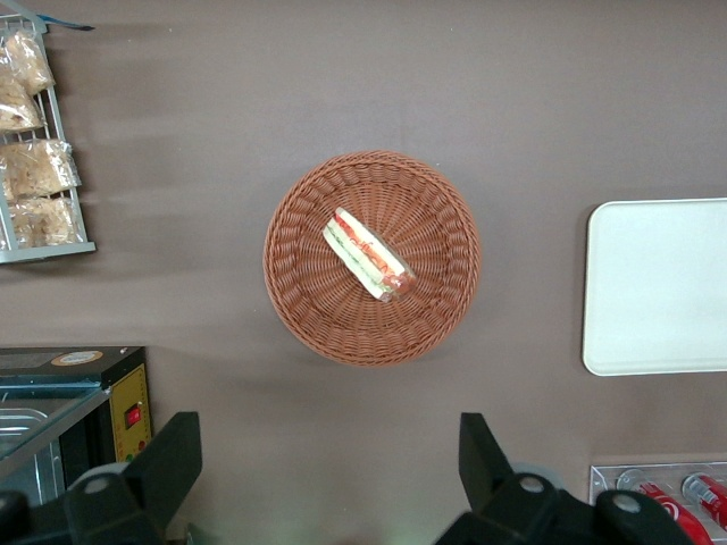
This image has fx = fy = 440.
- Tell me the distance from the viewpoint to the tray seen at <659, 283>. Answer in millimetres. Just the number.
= 632
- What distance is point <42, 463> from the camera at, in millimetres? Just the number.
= 494
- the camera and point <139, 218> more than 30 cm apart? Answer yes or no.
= yes
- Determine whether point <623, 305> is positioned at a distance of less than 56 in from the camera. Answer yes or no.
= yes
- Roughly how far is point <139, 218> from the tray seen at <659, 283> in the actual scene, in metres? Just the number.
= 0.743
